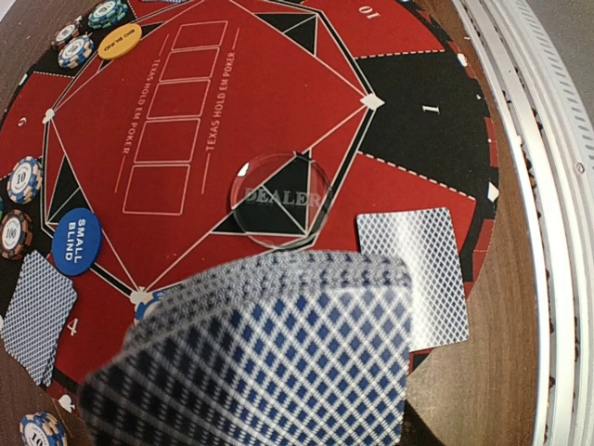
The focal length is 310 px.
Relative to the camera, the spot at pixel x=383, y=125 sits at a depth of 20cm.
The camera sees the spot at pixel x=325, y=227 at a depth of 19cm.
The estimated depth of the spot at pixel x=551, y=328 from the camera is 17cm.
Straight-line distance, the spot at pixel x=551, y=328 to the spot at pixel x=427, y=133: 17cm.
From the spot at pixel x=75, y=233 to the spot at pixel x=383, y=125 it is 23cm.
The distance from the camera to the spot at pixel x=457, y=126 is 20cm.
From the spot at pixel x=457, y=126 to the spot at pixel x=68, y=133 it is 32cm.
